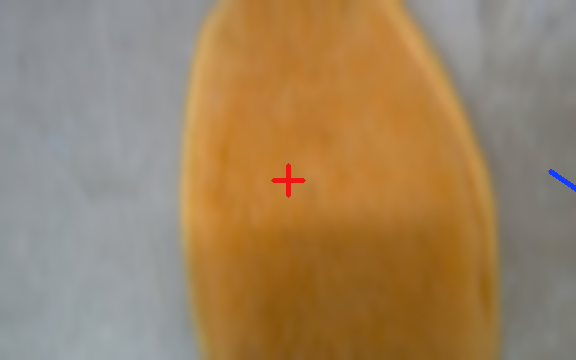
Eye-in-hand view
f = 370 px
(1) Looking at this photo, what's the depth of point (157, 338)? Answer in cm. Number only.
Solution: 10.3
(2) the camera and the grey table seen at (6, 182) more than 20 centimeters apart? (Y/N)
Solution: N
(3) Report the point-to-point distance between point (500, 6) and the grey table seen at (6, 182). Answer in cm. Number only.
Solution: 14.1
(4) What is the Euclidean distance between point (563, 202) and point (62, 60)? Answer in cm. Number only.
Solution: 14.0
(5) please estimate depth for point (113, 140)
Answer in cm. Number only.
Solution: 11.1
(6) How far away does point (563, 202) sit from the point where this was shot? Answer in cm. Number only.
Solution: 8.5
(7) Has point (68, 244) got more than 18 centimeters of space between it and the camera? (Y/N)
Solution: N
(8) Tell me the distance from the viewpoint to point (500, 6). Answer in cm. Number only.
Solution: 9.4
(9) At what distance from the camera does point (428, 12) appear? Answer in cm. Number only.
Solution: 9.8
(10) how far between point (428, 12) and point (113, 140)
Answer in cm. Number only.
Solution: 9.1
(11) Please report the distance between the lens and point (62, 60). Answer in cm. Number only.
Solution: 11.6
